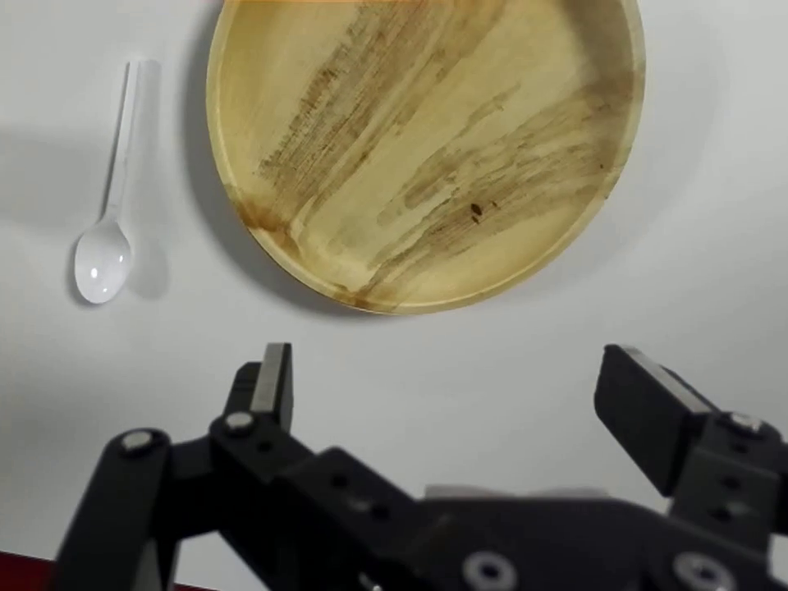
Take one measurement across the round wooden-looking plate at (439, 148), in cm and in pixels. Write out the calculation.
Physical span ≈ 24.7 cm
Edges: (214, 157), (626, 157)
Span in pixels = 626 - 214 = 412 px
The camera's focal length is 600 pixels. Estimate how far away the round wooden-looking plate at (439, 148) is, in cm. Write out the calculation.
Distance from the camera = focal length × physical span / span in pixels = 600 × 24.7 / 412 = 36.0 cm
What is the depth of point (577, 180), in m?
0.375
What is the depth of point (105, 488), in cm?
9.7
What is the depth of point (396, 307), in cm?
40.1
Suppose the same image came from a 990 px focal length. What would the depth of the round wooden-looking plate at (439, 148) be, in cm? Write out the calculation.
Distance from the camera = focal length × physical span / span in pixels = 990 × 24.7 / 412 = 59.4 cm
